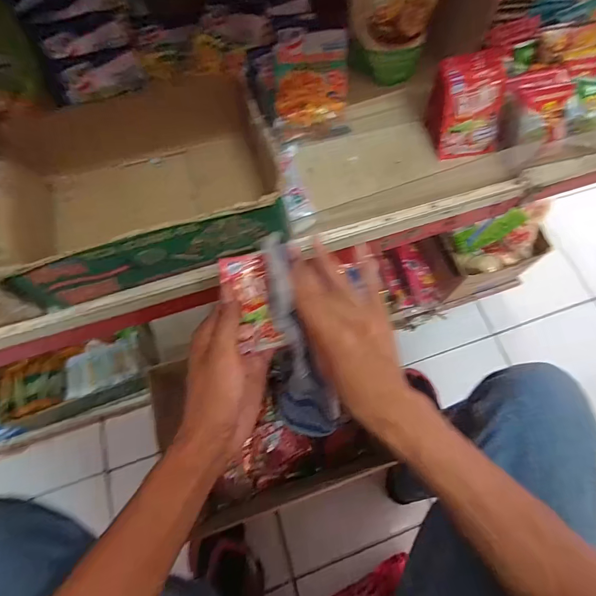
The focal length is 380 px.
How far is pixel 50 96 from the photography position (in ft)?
1.530

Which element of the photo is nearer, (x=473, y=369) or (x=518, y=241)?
(x=518, y=241)

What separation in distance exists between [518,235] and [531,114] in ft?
1.181

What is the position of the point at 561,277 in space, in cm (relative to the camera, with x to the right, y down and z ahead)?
(70.6, -5.7, 95.3)

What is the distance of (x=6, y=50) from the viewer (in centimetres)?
42.8

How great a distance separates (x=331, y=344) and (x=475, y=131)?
0.339 meters

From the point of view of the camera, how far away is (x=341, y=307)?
0.330 metres

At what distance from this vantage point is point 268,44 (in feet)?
1.555

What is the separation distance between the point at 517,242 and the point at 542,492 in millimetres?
530

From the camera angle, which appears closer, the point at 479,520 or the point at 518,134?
the point at 479,520

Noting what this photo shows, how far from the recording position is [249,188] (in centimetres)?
45.9

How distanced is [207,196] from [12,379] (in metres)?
0.539

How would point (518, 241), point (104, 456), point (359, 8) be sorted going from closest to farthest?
point (359, 8) < point (518, 241) < point (104, 456)

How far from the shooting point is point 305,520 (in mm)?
777

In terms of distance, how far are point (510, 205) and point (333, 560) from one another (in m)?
0.715

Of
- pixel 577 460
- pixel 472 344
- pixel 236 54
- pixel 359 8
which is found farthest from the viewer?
pixel 472 344

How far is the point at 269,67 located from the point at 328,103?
0.287ft

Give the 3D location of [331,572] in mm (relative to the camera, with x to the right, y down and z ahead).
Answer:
(69, 519, 744)

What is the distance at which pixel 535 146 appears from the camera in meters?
0.417

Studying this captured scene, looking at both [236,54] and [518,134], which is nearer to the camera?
[518,134]

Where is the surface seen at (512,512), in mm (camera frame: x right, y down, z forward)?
(171, 168, 293)

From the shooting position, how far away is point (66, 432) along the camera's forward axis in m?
0.838

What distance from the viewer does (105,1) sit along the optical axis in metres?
0.481
